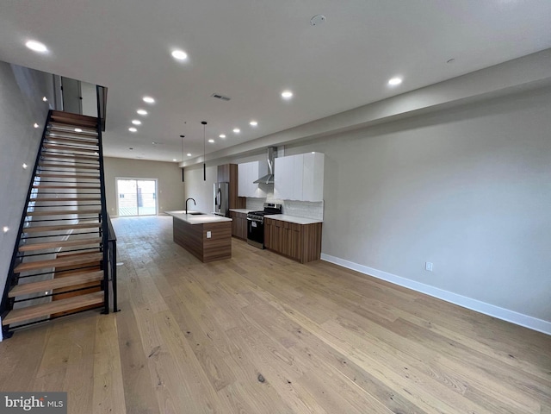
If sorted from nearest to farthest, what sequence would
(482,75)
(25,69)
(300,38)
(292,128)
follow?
(300,38), (482,75), (25,69), (292,128)

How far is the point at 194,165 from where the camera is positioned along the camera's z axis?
1127 centimetres

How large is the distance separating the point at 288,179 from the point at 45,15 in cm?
422

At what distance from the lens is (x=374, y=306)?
2.97 metres

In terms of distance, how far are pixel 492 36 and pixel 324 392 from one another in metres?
3.47

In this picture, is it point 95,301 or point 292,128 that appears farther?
point 292,128

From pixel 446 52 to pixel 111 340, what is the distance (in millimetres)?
4586

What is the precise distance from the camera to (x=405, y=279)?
11.8ft

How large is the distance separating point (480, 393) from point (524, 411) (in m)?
0.24

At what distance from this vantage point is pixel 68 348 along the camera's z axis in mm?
2094

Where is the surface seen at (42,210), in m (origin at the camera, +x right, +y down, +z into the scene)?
(-4.84, 0.06, 4.46)

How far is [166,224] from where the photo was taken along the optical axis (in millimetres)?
8984

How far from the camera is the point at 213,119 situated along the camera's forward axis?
15.0 ft

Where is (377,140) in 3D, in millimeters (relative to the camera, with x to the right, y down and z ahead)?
(1856, -1214, 3906)

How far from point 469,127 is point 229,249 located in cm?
468

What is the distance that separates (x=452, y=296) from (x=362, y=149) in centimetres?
276

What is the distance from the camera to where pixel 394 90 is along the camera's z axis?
10.2ft

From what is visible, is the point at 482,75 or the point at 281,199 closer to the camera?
the point at 482,75

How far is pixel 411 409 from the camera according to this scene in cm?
157

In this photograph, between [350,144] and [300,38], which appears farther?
[350,144]

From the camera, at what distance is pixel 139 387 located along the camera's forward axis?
1.69m

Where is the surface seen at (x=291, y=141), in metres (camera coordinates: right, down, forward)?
(0.39, -1.63, 5.30)

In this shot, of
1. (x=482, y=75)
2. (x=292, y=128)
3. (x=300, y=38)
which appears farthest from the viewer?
(x=292, y=128)
